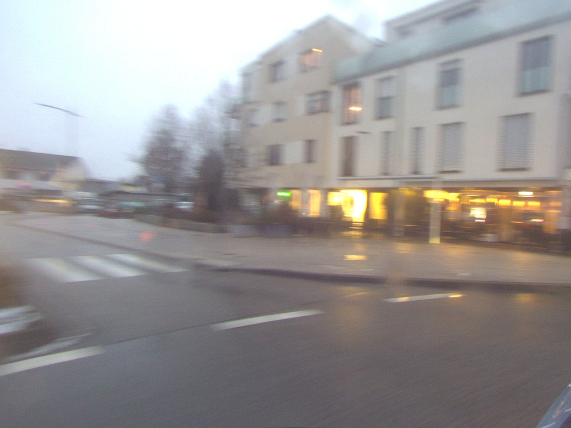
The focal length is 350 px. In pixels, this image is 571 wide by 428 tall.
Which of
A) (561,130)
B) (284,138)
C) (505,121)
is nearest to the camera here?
(561,130)

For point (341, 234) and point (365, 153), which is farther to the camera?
point (365, 153)

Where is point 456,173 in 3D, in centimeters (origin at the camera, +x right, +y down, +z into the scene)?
(855, -196, 1737)

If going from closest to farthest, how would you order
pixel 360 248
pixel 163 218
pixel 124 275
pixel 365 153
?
pixel 124 275 → pixel 360 248 → pixel 365 153 → pixel 163 218

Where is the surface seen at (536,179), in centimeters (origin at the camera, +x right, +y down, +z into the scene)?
(1080, -144, 1489)

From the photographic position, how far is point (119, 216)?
96.3ft

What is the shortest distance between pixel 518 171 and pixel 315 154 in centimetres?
1195

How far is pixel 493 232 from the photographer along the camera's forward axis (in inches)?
771

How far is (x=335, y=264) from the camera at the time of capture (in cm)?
901

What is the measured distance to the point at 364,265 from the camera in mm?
8765

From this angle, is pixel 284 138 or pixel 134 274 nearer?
pixel 134 274

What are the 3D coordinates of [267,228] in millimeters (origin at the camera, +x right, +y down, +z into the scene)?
(-858, 671, 16636)

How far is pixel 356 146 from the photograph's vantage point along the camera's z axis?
21721 mm

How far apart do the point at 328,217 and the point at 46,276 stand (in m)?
13.4

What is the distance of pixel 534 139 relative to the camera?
14.9m

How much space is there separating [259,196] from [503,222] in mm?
22081

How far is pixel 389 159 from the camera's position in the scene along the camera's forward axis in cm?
2035

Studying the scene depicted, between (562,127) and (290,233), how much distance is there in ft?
40.1

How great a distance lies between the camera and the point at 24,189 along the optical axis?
36849mm

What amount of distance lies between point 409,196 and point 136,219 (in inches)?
753

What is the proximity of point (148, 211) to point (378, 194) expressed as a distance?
17.3 meters

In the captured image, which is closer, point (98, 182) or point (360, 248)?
point (360, 248)

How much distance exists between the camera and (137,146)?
25.4 m
